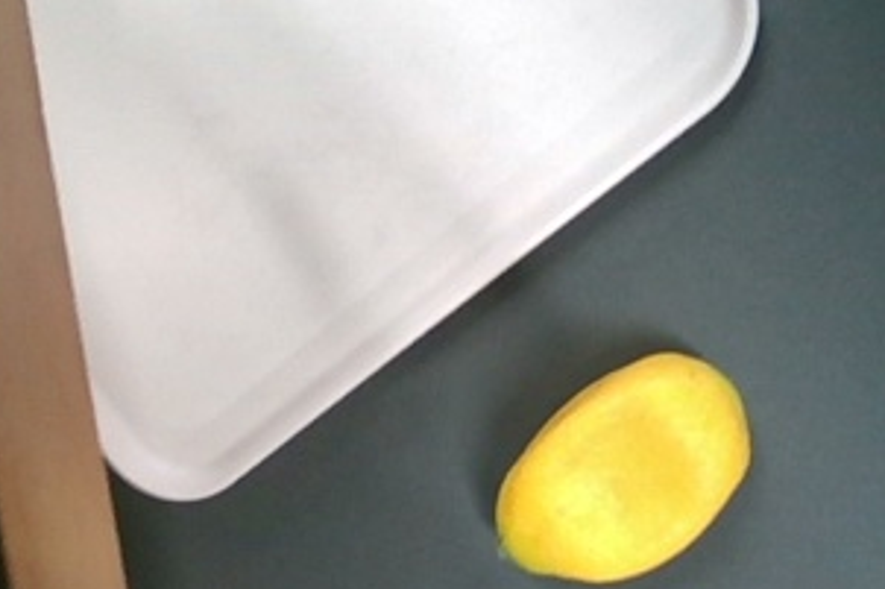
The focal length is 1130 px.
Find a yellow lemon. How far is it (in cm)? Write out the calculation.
Pixel: (646, 452)
Edge pixels: (531, 570), (726, 375)
Apparent span = √((726 − 531)² + (570 − 375)²) = 276 px
Physical span ≈ 8.2 cm
Depth = focal length × physical span ÷ apparent span = 1130 × 8.2 ÷ 276 = 33.6 cm
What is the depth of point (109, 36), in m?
0.398
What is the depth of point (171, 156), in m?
0.398
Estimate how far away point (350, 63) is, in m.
0.374
